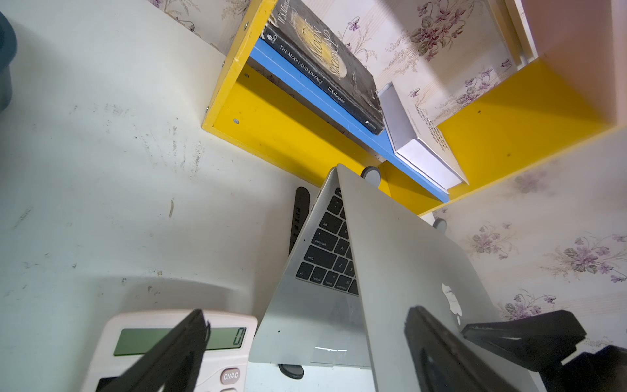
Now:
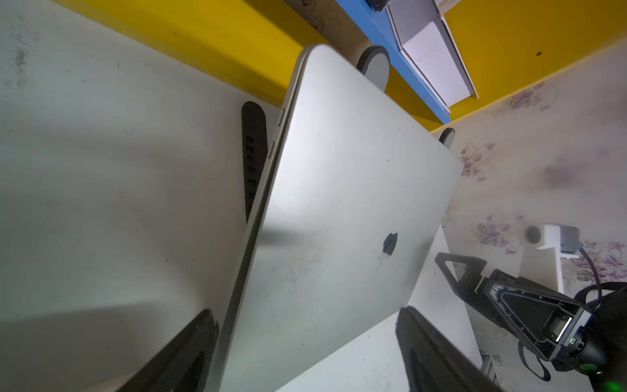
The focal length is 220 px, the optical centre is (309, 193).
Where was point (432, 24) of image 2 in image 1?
[414, 140]
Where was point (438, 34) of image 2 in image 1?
[420, 145]
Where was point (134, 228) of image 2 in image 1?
[230, 246]
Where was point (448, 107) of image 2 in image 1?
[445, 189]
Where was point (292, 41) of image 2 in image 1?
[329, 145]
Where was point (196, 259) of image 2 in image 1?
[258, 272]
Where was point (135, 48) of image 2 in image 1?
[241, 152]
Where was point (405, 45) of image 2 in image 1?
[398, 150]
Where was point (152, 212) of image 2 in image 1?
[239, 239]
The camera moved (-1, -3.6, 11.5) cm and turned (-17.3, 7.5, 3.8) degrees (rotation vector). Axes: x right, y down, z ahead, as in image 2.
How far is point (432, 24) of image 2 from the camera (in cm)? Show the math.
Same point in image 1: (414, 140)
Lens distortion: small, but non-square pixels can throw off triangulation
Estimated depth: about 22.9 cm
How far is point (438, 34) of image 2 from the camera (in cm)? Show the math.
Same point in image 1: (420, 145)
Lens distortion: small, but non-square pixels can throw off triangulation
Estimated depth: about 24.3 cm
